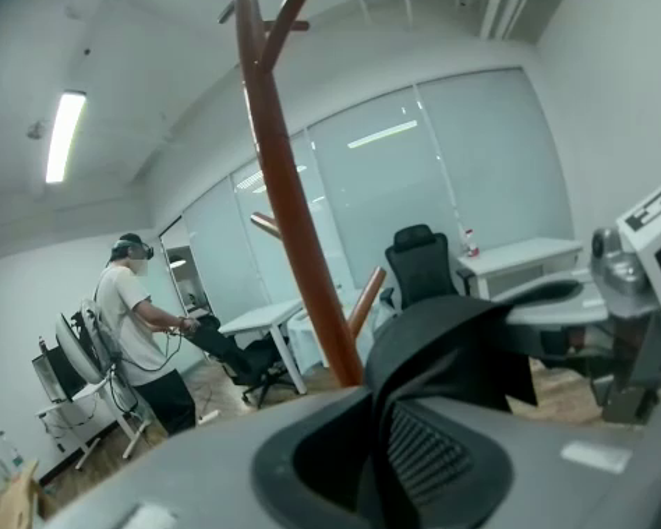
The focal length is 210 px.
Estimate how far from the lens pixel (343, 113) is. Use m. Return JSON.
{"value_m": 1.86}
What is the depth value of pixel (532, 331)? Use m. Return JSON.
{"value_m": 0.09}
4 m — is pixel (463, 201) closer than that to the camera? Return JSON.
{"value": true}
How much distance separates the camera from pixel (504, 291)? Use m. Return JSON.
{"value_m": 1.49}
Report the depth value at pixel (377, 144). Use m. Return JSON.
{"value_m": 1.79}
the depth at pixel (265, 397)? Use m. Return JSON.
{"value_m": 1.90}
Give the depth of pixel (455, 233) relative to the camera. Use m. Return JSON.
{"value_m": 1.66}
